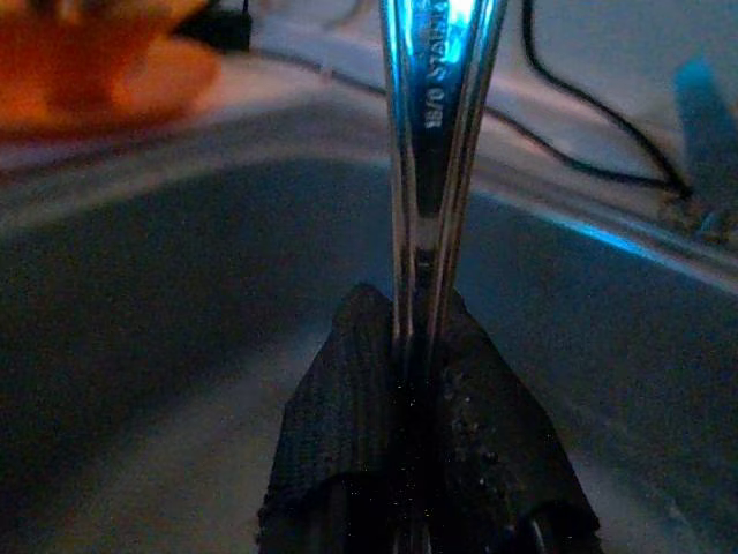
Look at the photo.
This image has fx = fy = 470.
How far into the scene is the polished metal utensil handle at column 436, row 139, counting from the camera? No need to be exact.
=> 7 centimetres
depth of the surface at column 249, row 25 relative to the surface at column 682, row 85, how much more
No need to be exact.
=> 20 centimetres
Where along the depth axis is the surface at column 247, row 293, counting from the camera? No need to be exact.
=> 29 centimetres
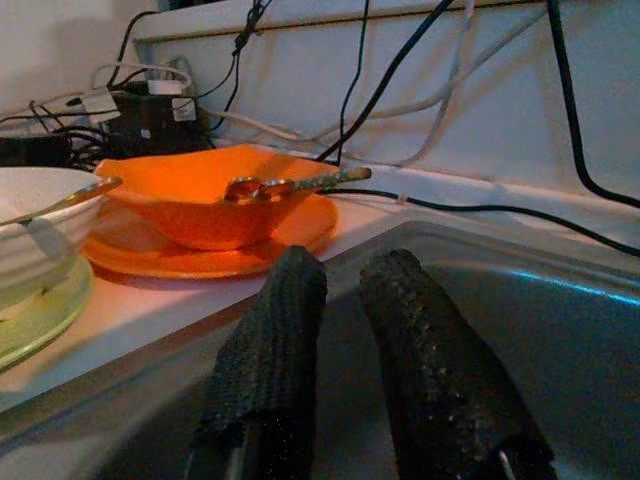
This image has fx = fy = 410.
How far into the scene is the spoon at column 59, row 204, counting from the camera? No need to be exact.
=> 20 centimetres
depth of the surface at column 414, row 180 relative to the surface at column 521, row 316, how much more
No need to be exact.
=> 14 centimetres
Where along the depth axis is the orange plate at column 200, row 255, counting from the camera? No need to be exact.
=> 32 centimetres
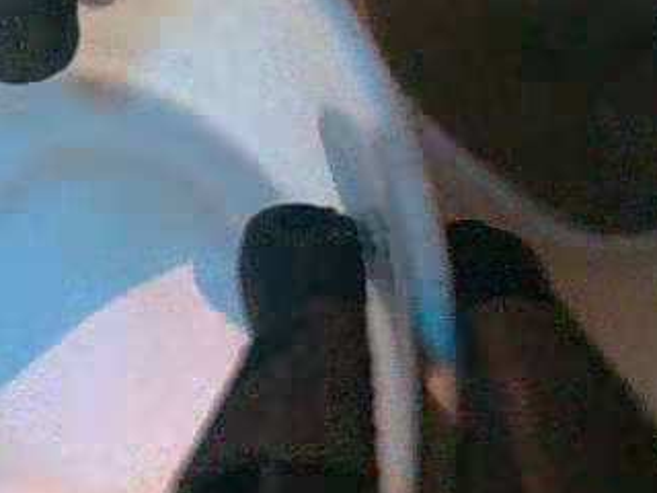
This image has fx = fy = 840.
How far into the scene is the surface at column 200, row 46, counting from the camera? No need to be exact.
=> 12 centimetres
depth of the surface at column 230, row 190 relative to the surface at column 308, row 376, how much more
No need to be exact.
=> 6 centimetres
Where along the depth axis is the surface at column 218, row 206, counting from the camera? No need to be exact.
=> 13 centimetres
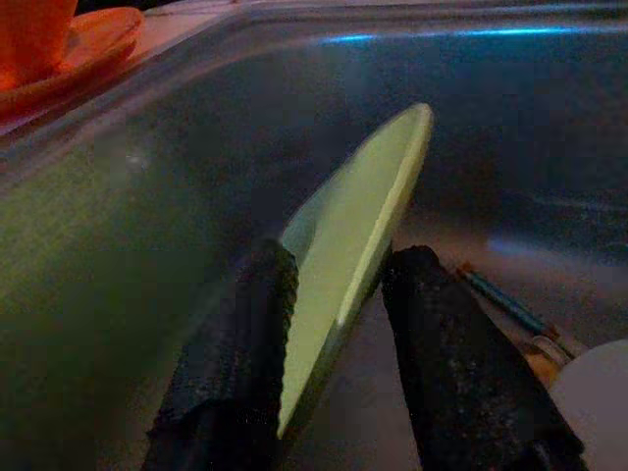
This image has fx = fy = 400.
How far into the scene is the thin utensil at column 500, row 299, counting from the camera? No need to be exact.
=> 30 centimetres
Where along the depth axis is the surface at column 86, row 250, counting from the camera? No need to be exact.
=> 19 centimetres
